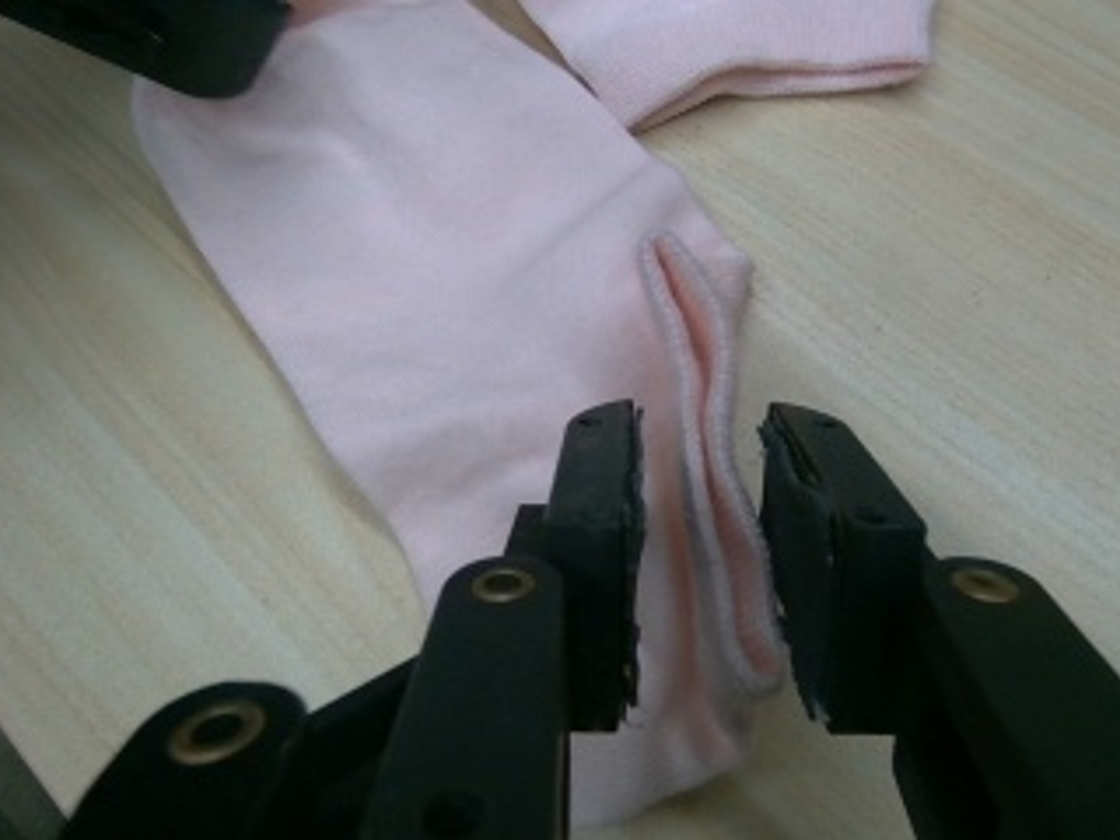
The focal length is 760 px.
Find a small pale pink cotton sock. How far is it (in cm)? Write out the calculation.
Location: (484, 274)
Opposite edges: (356, 478), (727, 239)
Apparent span = sqrt((727 - 356)^2 + (478 - 239)^2) = 441 px
Physical span: about 7.9 cm
Depth = focal length * physical span / apparent span = 760 * 7.9 / 441 = 13.6 cm
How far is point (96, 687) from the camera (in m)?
0.128
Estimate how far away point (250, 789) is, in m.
0.051
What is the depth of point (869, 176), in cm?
14.7
